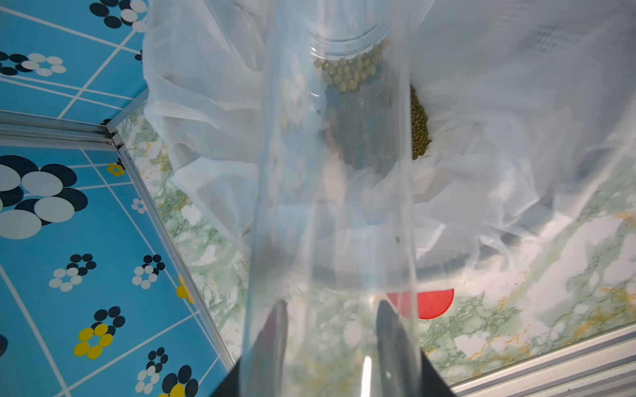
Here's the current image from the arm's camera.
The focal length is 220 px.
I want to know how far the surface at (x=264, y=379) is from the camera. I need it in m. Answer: It's about 0.065 metres away.
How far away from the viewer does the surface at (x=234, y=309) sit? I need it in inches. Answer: Its depth is about 17.9 inches.
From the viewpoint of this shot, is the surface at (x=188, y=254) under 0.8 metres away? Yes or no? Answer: Yes
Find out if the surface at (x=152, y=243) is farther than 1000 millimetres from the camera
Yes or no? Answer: No
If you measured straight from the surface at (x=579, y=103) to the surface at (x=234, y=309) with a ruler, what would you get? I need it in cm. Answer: Roughly 54.2 centimetres.
